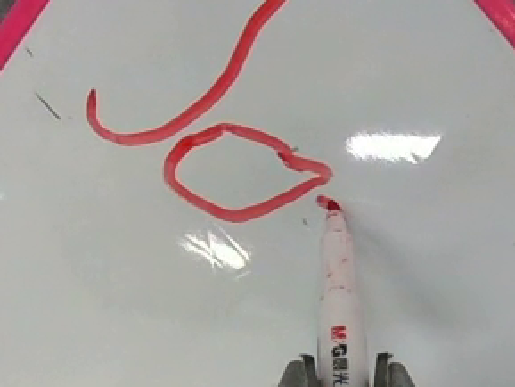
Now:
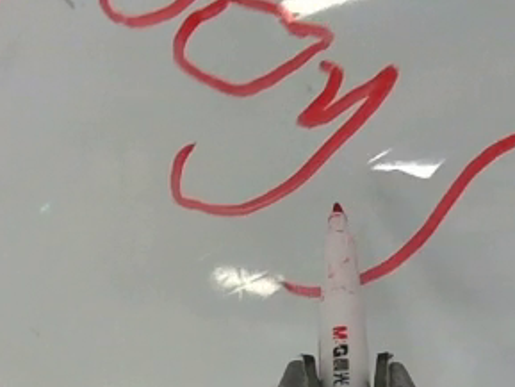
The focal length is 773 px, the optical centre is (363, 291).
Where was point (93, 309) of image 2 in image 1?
out of view
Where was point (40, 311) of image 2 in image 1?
out of view
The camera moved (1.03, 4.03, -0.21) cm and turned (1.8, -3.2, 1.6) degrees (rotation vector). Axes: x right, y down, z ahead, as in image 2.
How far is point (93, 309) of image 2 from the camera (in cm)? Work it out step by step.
Same point in image 1: out of view, so can't triangulate
Depth by eye ≈ 24.1 cm
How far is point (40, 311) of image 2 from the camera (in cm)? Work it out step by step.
Same point in image 1: out of view, so can't triangulate
Depth by eye ≈ 24.8 cm
